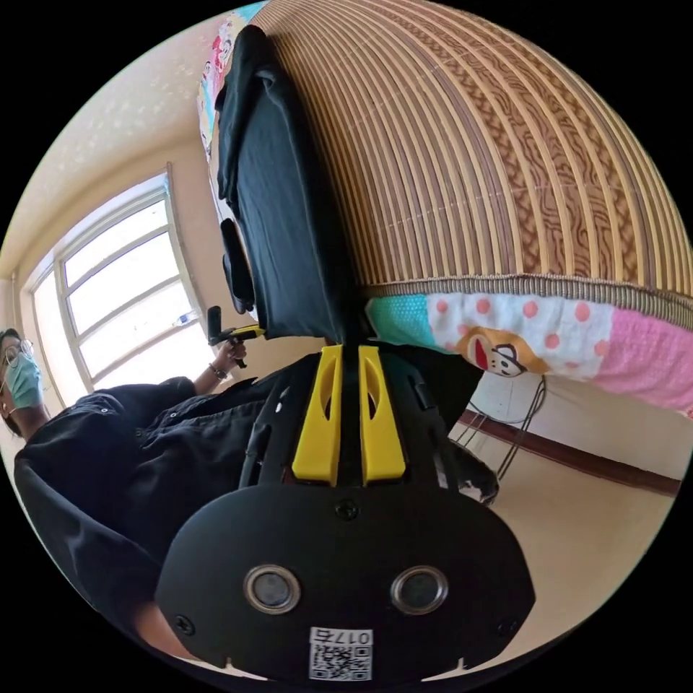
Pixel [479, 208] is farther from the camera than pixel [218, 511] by 4.3 centimeters.
